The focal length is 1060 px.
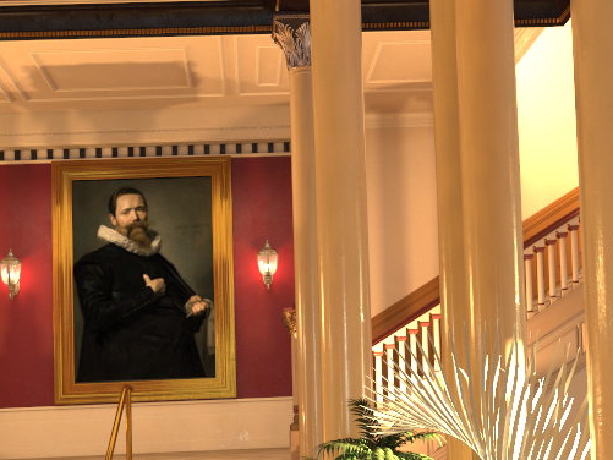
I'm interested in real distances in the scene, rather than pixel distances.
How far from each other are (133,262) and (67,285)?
0.97 m

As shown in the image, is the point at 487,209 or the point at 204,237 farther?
the point at 204,237

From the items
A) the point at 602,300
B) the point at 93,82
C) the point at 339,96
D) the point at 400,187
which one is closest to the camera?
the point at 602,300

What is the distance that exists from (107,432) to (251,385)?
2.11 meters

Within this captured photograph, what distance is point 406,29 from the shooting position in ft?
36.6

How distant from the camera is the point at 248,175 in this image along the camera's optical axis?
15.4 m

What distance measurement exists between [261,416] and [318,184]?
816 centimetres

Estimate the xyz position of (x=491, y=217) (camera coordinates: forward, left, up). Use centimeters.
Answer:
(628, -109, 7)

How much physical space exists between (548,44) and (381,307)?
15.2 ft

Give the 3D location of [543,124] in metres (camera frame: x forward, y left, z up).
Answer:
(15.97, -3.50, 1.54)

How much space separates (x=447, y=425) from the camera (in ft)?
6.31

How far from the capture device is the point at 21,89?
1391 cm

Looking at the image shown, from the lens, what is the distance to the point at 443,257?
23.5 ft

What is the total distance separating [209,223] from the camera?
1521 cm

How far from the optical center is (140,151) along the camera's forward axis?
15.4 meters

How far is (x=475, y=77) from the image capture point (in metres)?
6.44

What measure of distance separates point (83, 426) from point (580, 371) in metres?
6.91

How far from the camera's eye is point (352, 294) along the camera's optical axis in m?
7.00

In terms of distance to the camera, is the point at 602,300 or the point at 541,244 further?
the point at 541,244

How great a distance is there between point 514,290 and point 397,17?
5.51 metres

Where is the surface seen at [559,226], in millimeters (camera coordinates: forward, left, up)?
(11775, -2794, 20)

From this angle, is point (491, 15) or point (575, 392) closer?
point (491, 15)

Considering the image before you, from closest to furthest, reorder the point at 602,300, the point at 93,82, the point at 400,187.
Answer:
the point at 602,300, the point at 93,82, the point at 400,187
